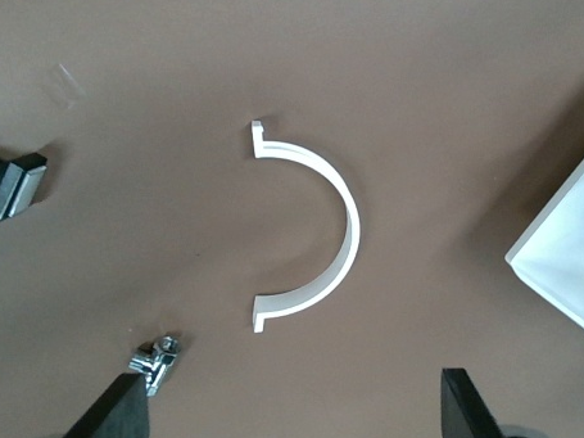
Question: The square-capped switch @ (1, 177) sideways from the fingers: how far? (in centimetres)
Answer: 23.6 cm to the left

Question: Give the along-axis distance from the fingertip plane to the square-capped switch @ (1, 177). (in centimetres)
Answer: about 21.2 cm

